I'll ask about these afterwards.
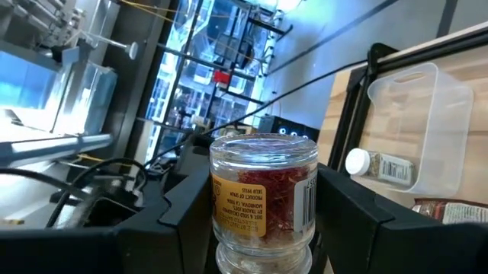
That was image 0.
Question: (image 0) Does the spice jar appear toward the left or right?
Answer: Right.

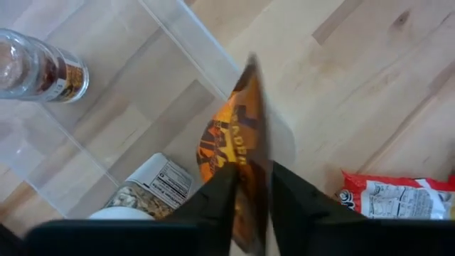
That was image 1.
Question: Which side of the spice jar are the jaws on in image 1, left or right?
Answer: Right.

